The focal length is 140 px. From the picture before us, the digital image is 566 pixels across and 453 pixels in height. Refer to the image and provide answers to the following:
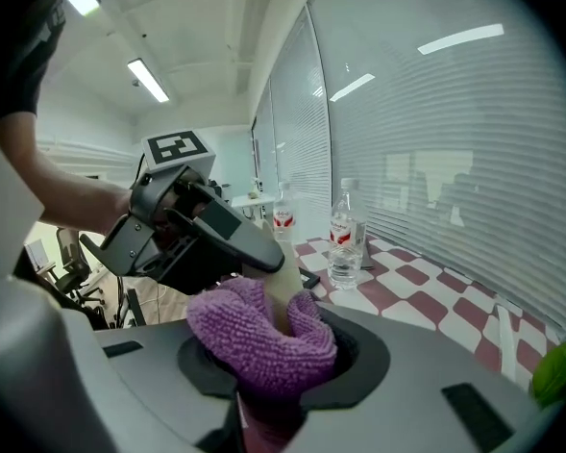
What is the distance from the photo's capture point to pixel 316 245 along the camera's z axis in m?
0.521

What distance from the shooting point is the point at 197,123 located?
281.7 centimetres

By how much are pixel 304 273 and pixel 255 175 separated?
3.488 meters

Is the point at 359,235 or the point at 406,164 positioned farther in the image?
the point at 406,164

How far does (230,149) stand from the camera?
320.7 cm

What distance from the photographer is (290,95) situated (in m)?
1.027

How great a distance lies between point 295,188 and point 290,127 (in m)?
0.553

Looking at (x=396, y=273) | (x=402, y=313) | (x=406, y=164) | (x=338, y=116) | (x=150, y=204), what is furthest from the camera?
(x=338, y=116)

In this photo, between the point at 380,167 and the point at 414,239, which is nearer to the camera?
the point at 414,239

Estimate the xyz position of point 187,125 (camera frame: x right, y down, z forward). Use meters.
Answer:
(-2.302, -2.468, 2.759)

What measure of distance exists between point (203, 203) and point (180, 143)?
0.073 meters

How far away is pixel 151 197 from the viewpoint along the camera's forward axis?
86mm

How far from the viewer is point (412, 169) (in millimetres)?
368

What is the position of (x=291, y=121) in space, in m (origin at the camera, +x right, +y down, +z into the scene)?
(0.075, -0.915, 1.116)

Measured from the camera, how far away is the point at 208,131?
2.973 metres

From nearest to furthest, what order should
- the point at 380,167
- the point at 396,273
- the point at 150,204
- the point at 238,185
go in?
the point at 150,204
the point at 396,273
the point at 380,167
the point at 238,185

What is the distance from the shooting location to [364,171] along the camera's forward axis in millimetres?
569

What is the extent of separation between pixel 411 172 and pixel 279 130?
1.477m

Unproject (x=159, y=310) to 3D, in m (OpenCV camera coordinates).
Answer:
(-1.282, 0.855, 1.096)

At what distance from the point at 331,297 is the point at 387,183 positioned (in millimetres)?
478

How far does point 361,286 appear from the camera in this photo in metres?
0.293

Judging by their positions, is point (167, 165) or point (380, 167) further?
point (380, 167)

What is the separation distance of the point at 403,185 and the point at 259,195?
1.976m
